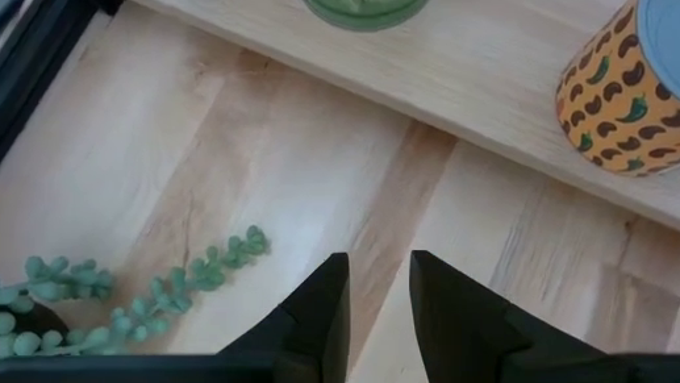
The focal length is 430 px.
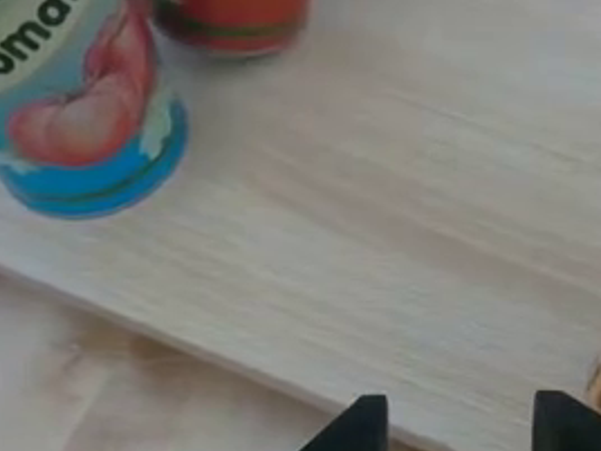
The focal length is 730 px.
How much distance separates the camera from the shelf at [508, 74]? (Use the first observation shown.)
188 millimetres
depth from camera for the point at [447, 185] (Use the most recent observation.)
248 millimetres
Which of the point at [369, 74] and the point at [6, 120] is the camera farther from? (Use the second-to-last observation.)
the point at [6, 120]
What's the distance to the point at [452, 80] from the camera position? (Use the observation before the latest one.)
188 millimetres
